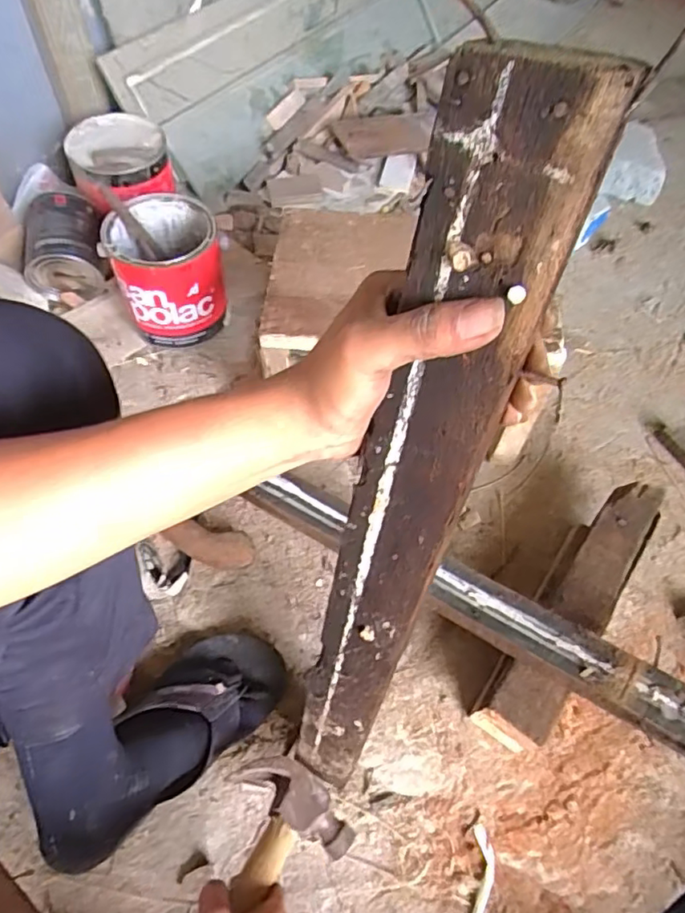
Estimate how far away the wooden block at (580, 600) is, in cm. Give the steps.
Edge pixels: (646, 484), (500, 743)
True size: about 32.8 cm
Size in pixels = sqrt((646 - 500)^2 + (743 - 484)^2) = 297 px
Focal length: about 570 px
Distance = focal length * true size / size in pixels = 570 * 32.8 / 297 = 62.9 cm
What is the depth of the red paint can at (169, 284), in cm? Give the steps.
Edge pixels: (164, 193), (164, 346)
True size: about 22.6 cm
Size in pixels = 346 - 193 = 153 px
Distance = focal length * true size / size in pixels = 570 * 22.6 / 153 = 84.2 cm
